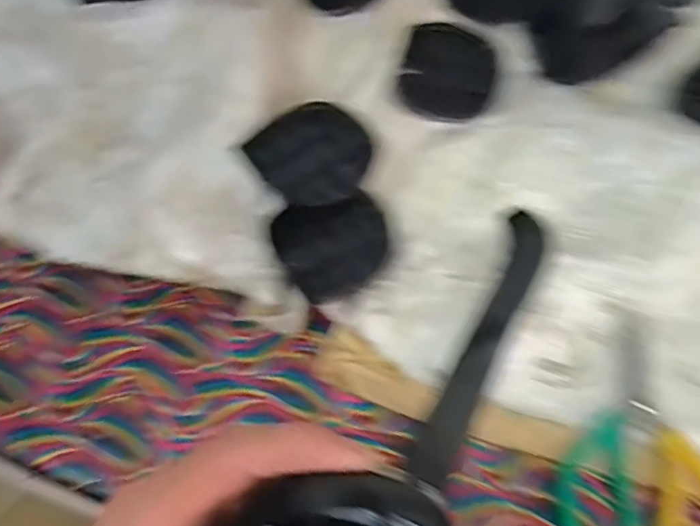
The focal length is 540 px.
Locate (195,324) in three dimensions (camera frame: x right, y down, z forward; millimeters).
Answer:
(-122, 48, 427)

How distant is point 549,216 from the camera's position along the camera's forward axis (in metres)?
0.466

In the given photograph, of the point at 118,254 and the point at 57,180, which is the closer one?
the point at 118,254

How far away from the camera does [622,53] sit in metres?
0.502

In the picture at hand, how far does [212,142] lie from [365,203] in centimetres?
13.3

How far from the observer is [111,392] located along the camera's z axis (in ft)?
1.316

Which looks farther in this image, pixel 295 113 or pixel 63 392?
pixel 295 113

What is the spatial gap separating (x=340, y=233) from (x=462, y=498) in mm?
214

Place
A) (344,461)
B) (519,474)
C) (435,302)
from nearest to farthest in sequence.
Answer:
(344,461), (519,474), (435,302)

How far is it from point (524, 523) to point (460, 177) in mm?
285

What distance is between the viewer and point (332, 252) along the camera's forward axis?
1.417 feet

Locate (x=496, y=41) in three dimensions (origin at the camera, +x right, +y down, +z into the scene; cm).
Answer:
(14.5, -21.9, 53.6)

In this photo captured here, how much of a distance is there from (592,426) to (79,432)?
1.220 ft

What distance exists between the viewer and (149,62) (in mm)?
467

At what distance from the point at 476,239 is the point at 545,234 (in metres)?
0.056

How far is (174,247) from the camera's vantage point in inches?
16.25

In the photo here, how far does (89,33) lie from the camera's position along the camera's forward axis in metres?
0.497

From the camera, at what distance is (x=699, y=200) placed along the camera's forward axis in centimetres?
43.8

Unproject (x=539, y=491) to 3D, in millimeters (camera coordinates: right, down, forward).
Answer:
(132, 158, 378)

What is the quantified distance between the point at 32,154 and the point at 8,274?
0.374 ft

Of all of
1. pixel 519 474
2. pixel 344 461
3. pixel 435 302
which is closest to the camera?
pixel 344 461

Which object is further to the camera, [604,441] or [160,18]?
[160,18]

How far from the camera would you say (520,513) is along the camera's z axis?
0.373m
